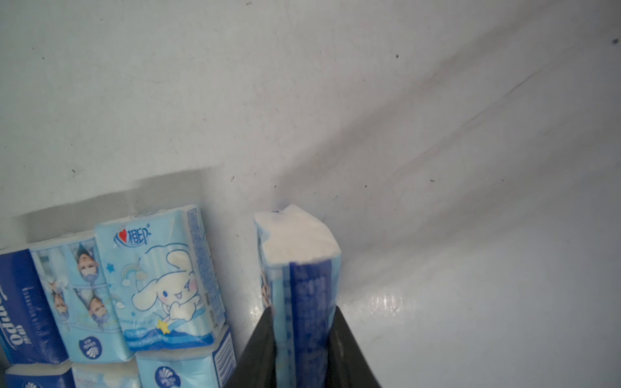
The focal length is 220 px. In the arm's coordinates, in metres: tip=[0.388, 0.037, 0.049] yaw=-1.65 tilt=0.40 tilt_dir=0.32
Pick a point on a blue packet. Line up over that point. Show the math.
Blue packet: pixel (65, 257)
Where the gripper would land: (302, 317)
Offset right in the picture ≈ -0.138 m
Offset up in the picture ≈ 0.013 m
Picture right, in the arm's axes = (cos(yaw), sin(yaw)) = (cos(-1.65), sin(-1.65)) = (-0.079, -0.997)
Picture up, in the arm's axes = (-sin(yaw), cos(yaw)) = (0.997, -0.079)
Move = offset right × picture right + offset up × picture up = -0.138 × (-0.079, -0.997) + 0.013 × (0.997, -0.079) = (0.024, 0.137) m
Target = tip + move = (0.388, 0.037) + (0.024, 0.137) = (0.412, 0.174) m
Length of the move = √(0.024² + 0.137²) = 0.139 m
Already lined up (within 0.02 m)? 0.139 ≥ 0.02, so no
